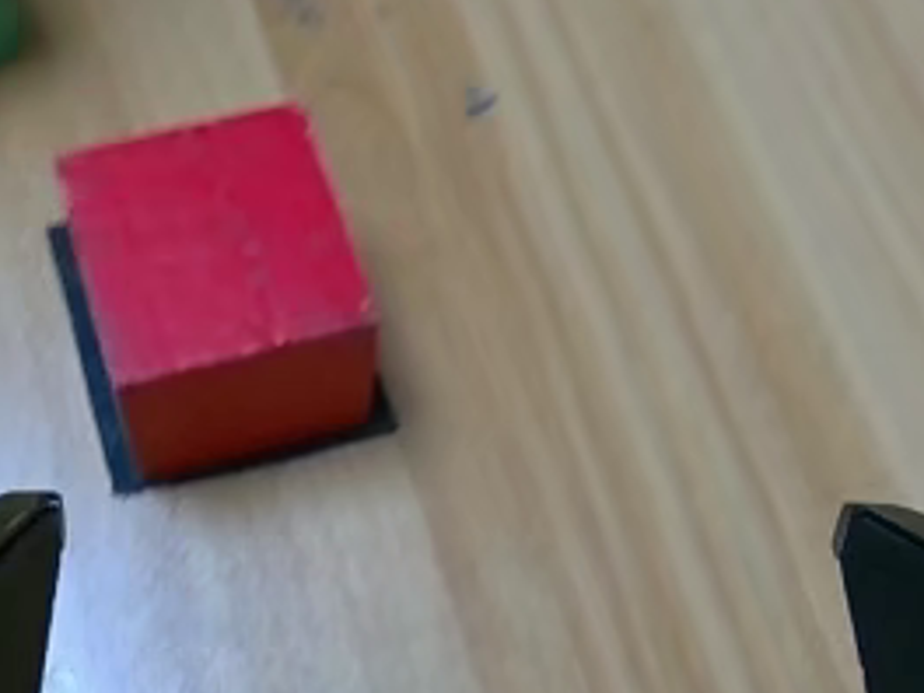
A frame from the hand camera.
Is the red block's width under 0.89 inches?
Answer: No
